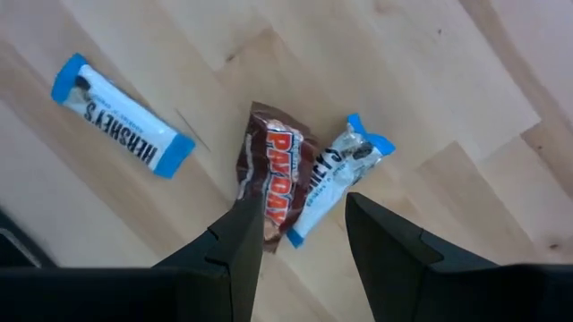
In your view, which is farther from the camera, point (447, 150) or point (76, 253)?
point (76, 253)

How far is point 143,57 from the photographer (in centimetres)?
18.0

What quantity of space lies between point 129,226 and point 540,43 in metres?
0.28

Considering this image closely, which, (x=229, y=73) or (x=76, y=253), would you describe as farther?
(x=76, y=253)

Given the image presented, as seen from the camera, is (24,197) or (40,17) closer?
(40,17)

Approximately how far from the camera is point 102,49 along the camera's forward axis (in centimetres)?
18.1

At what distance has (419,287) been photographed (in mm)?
60

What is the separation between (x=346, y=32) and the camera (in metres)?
0.17

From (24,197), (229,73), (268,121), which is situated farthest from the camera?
(24,197)

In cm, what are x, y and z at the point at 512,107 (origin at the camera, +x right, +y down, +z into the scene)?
(13.1, -2.9, 16.6)

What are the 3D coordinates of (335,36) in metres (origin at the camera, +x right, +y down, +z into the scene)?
(0.029, -0.070, 0.167)

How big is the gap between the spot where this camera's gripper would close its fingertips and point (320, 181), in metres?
0.06

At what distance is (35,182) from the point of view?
20.4cm

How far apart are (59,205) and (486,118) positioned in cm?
28.7

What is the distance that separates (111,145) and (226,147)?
7.9 centimetres

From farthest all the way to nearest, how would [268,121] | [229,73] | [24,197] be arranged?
[24,197]
[229,73]
[268,121]

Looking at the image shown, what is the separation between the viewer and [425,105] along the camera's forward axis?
0.17 metres

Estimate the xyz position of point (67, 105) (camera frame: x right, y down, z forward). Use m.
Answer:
(-0.138, -0.034, 0.184)

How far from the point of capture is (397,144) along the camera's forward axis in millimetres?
177

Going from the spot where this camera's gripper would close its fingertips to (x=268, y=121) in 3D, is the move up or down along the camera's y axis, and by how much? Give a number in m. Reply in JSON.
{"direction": "up", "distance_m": 0.038}

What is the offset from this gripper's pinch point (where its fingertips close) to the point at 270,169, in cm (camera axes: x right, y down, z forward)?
(-1.8, -1.3, 5.2)

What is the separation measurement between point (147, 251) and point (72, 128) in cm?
9.8

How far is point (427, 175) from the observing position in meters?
0.18

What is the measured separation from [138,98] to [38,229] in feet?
0.42

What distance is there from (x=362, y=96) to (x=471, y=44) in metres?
0.07

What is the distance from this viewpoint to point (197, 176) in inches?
7.58

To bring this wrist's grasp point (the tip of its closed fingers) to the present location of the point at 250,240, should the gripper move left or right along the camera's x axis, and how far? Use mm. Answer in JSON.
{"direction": "left", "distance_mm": 20}
